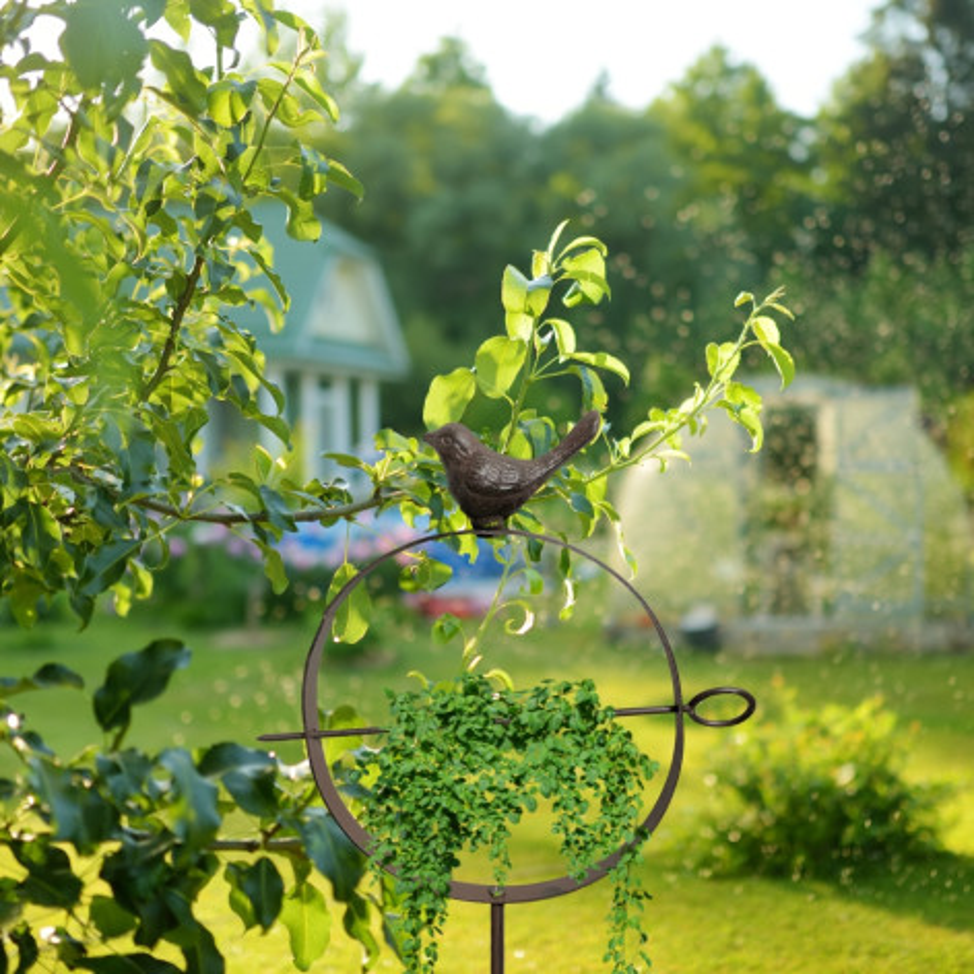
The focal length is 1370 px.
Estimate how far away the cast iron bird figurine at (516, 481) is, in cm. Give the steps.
Endpoints: (423, 439), (601, 424)
Physical span ≈ 18.9 cm
Apparent span = √((601 - 423)² + (439 - 424)²) = 179 px
Distance = focal length · physical span / apparent span = 1370 · 18.9 / 179 = 144.7 cm
